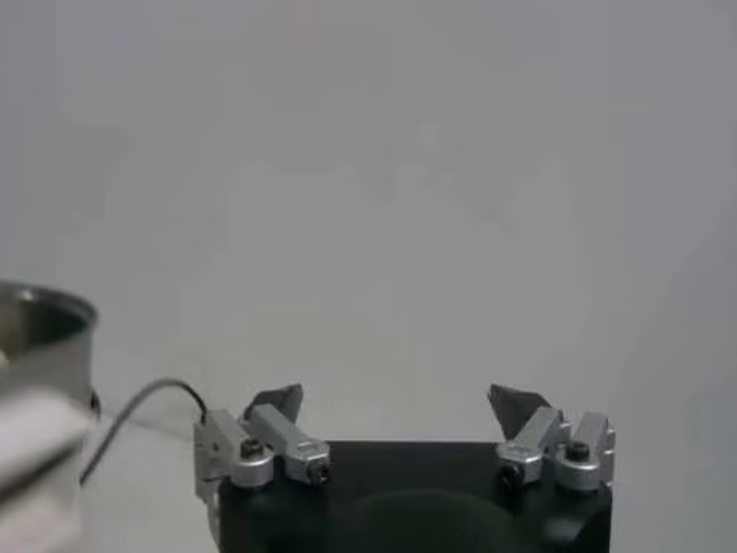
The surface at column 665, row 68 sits fifteen inches from the camera.
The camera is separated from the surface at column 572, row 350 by eighteen inches.
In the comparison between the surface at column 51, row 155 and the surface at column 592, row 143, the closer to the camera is the surface at column 592, row 143.
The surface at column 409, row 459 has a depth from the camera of six inches.
